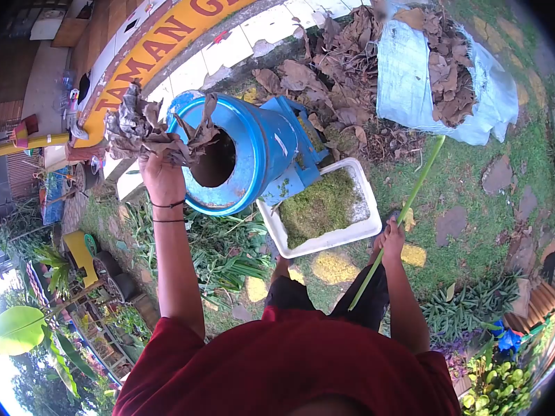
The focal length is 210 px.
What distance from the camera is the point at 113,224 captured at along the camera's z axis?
230.4cm

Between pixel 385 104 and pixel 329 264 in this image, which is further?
pixel 329 264

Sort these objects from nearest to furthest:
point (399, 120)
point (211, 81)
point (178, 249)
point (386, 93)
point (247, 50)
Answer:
point (178, 249)
point (386, 93)
point (399, 120)
point (247, 50)
point (211, 81)

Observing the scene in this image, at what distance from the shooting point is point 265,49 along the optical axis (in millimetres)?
962

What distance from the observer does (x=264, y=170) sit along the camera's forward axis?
472 millimetres

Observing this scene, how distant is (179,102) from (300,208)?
882mm

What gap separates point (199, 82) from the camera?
1.103m

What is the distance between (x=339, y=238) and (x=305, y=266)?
37.5 cm

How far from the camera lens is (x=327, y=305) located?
1479mm

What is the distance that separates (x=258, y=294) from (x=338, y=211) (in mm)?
955

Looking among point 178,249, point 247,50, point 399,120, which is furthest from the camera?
point 247,50

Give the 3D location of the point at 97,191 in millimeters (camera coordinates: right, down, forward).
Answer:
(-2144, -218, 1873)

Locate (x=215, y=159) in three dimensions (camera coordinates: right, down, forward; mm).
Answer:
(-218, -173, 723)

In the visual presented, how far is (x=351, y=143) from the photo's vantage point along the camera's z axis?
1066 mm

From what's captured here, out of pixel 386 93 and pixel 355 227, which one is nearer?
pixel 386 93

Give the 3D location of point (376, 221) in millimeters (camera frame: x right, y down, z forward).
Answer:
(534, 68, 1066)

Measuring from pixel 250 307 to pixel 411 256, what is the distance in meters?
1.348

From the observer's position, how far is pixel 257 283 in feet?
5.277

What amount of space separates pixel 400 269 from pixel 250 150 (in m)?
0.469

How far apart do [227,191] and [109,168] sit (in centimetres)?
197.8

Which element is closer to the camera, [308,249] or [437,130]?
[437,130]

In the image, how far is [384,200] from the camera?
3.685ft

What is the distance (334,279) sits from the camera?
139.2cm
